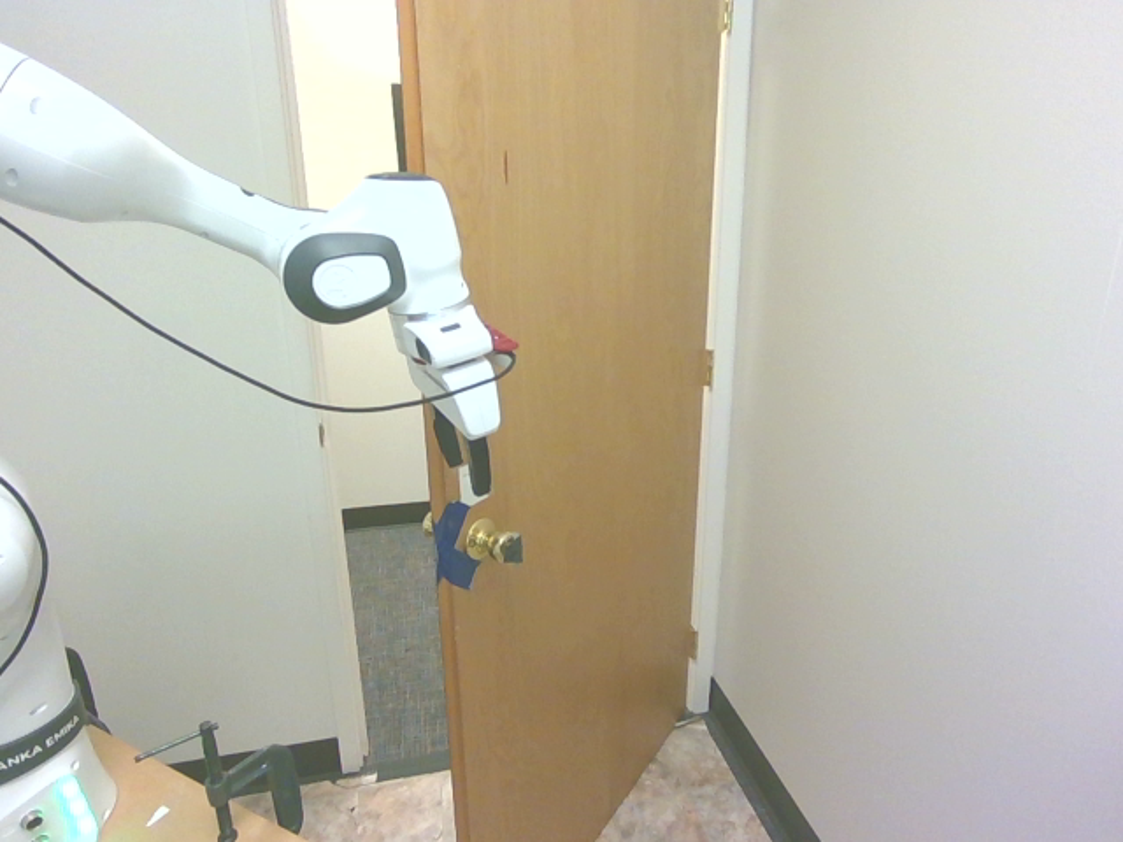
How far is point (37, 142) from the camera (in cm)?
48.8
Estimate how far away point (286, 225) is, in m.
0.69
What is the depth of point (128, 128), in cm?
53.8
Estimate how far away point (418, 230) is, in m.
0.65
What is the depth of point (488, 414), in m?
0.69
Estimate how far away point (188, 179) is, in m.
0.63
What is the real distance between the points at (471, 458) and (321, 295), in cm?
23.2
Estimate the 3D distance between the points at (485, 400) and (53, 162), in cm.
38.4
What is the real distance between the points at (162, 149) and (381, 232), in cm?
19.4
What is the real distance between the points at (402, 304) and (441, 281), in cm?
4.5
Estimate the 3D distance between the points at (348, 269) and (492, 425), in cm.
20.1
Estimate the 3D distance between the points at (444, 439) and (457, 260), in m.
0.24
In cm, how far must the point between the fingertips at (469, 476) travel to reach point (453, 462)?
4.0
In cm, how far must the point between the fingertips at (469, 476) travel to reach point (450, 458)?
4.2
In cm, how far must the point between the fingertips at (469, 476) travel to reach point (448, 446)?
4.8
